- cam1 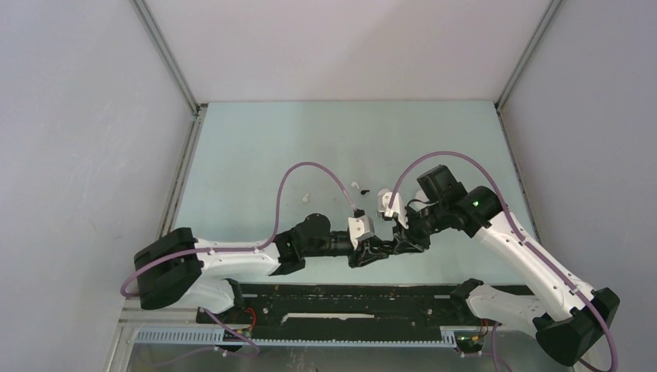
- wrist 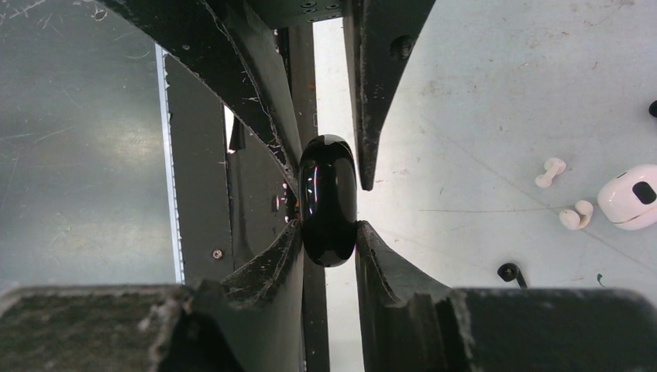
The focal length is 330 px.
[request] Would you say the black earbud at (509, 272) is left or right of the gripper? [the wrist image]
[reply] right
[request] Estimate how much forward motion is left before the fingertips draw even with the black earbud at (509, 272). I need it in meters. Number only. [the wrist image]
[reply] 0.049
